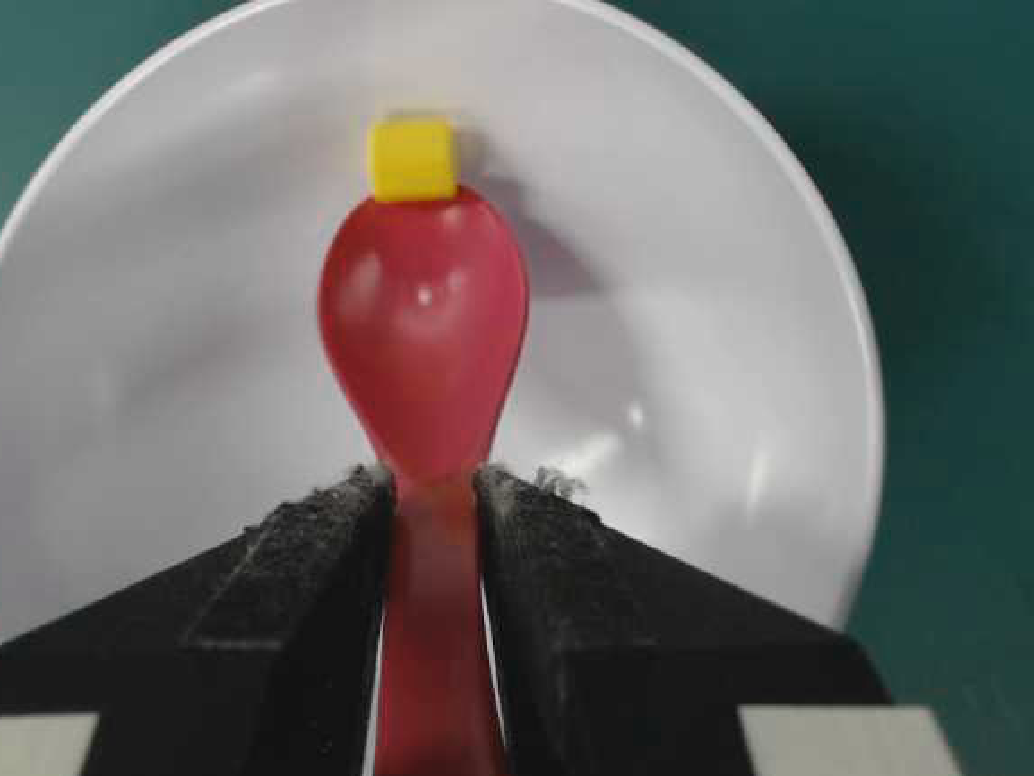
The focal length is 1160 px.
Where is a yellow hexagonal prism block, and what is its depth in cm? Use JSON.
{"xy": [413, 158], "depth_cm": 20.0}
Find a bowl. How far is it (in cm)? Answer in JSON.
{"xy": [103, 359], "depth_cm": 21.8}
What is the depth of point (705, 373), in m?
0.216
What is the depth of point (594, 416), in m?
0.235
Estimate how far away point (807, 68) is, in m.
0.241
